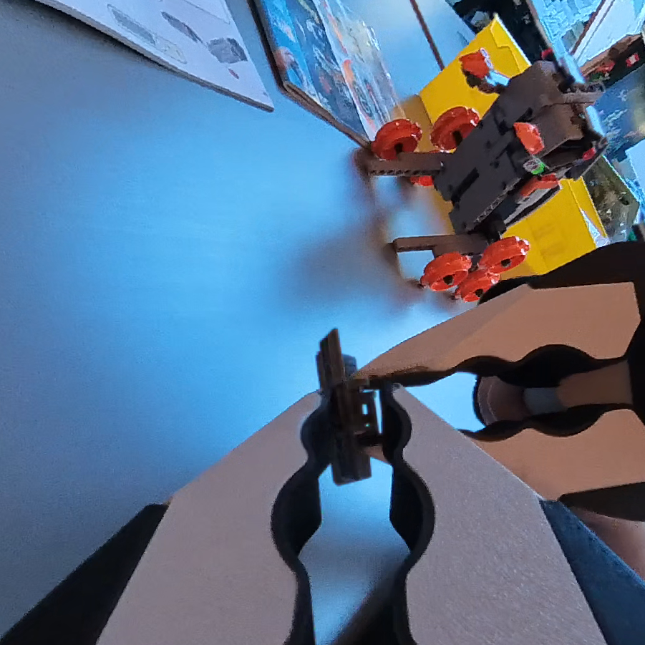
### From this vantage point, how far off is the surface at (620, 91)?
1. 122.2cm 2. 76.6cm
1. 122.2cm

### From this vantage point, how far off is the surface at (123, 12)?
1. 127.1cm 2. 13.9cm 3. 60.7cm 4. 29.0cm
4. 29.0cm

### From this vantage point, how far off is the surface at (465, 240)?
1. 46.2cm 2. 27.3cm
1. 46.2cm

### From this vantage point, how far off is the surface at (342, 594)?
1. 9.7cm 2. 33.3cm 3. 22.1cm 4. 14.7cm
3. 22.1cm

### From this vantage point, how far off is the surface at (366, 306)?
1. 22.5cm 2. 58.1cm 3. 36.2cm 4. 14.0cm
3. 36.2cm

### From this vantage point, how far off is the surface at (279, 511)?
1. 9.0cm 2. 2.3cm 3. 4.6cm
1. 9.0cm

